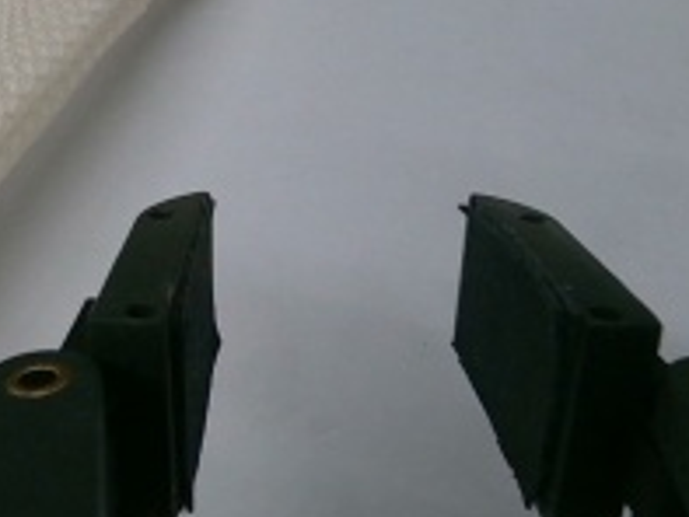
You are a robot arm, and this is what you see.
camera-to-point (57, 103) distance ... 18.3 centimeters
greater camera distance (point (201, 326), point (638, 190)) ... Point (638, 190)
estimated 3D distance, point (327, 186) to point (57, 103) ... 7.1 centimeters
point (327, 186) depth ... 18.4 centimeters
